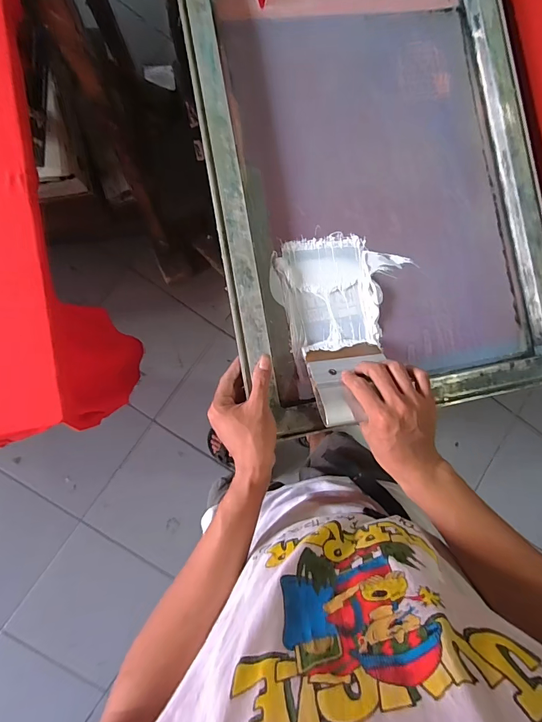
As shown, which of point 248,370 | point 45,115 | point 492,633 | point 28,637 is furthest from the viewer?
point 28,637

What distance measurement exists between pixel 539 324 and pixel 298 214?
39.3 cm

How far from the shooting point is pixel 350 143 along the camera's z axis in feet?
1.713

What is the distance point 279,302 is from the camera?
20.21 inches

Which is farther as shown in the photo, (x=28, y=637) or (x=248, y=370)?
(x=28, y=637)

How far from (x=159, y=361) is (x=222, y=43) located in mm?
1084

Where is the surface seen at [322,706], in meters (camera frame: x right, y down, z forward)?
(0.029, 0.182, 0.212)

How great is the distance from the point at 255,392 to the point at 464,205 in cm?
41.9

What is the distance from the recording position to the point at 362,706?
0.688 feet

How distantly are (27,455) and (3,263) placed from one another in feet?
3.611

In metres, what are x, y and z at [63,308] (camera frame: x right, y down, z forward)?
(-0.291, -0.079, 0.559)

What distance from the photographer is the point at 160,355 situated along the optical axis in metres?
1.435

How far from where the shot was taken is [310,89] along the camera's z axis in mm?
512

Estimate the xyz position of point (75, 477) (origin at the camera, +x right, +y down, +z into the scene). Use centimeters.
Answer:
(-66.2, 39.1, 139.2)

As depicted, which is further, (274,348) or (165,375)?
(165,375)

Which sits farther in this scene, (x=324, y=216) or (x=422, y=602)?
(x=324, y=216)

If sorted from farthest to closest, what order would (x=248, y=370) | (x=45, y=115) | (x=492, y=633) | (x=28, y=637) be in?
(x=28, y=637)
(x=45, y=115)
(x=248, y=370)
(x=492, y=633)

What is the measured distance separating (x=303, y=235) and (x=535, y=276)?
349mm

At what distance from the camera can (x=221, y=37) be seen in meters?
0.504

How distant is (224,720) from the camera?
8.64 inches

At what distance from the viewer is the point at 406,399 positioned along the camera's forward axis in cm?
40.2

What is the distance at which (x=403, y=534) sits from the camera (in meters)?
0.376

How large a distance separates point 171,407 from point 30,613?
2.554ft
